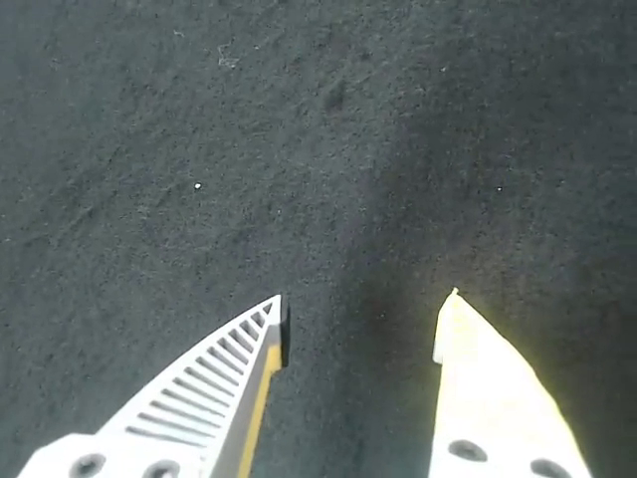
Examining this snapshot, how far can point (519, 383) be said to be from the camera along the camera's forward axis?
0.298 ft

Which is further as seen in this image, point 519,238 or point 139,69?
point 139,69

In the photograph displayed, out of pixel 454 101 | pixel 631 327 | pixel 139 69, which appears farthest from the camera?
pixel 139 69

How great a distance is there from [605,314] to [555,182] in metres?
0.045

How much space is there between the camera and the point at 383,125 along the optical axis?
0.556 ft

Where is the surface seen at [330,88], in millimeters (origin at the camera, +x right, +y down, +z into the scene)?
(5, -60, 179)

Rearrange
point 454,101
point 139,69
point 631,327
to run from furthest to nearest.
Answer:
point 139,69
point 454,101
point 631,327

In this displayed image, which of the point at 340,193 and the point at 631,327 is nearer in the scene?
the point at 631,327

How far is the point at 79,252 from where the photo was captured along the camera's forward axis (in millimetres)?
186

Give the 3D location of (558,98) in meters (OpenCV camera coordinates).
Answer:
(0.084, -0.050, 0.158)

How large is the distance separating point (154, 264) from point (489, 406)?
0.135m

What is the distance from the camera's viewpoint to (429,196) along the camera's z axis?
159mm

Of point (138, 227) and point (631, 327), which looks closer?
point (631, 327)

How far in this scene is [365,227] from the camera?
6.35 inches

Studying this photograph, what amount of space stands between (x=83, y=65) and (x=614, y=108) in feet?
0.727

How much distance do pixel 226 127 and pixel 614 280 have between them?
14.9 cm

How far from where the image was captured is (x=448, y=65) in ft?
0.558

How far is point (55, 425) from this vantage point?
0.169 metres

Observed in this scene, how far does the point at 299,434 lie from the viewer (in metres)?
0.149

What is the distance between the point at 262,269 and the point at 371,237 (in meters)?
0.042

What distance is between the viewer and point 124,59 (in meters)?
0.206

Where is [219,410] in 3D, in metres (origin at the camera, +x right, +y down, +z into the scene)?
(-0.019, 0.033, 0.087)

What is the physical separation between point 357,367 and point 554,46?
135 millimetres
